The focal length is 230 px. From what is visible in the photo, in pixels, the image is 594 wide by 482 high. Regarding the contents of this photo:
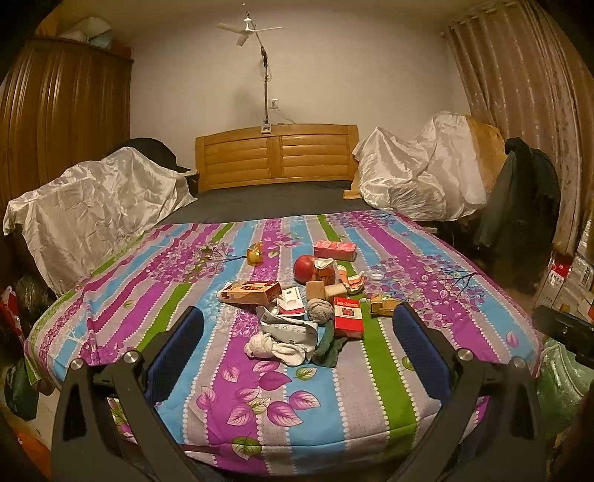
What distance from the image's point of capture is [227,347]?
1.255 ft

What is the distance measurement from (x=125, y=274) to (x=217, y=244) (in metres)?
0.379

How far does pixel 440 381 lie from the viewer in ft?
0.205

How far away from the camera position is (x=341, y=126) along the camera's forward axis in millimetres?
1845

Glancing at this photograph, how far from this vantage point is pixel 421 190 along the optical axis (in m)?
1.303

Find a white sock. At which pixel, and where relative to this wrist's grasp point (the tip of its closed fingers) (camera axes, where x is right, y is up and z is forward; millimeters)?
[274, 349], offset (-41, -141, 227)

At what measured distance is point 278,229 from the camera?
995mm

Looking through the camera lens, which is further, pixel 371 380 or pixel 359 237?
pixel 359 237

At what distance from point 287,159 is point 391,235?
1.376 metres

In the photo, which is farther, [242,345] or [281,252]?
[281,252]

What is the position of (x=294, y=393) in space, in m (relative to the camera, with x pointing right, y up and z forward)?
(-0.008, -0.221, 0.287)

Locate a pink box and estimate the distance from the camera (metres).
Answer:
[335,249], 0.710 metres

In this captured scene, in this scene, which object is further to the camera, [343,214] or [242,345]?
[343,214]

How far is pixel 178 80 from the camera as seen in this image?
5.232 ft

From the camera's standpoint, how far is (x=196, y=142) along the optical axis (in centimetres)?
186.1

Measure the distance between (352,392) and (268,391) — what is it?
126 mm

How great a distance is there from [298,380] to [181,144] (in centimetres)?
228.7

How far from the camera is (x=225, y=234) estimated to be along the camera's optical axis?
0.966 m

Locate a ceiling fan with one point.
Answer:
(246, 27)

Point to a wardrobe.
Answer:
[62, 122]

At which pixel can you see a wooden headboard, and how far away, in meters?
(276,158), 1.925 meters

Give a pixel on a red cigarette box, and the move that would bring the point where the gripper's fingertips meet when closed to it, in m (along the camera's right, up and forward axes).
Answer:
[347, 317], offset (0.092, -0.105, 0.286)

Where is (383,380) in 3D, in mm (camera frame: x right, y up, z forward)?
(133, -213, 295)
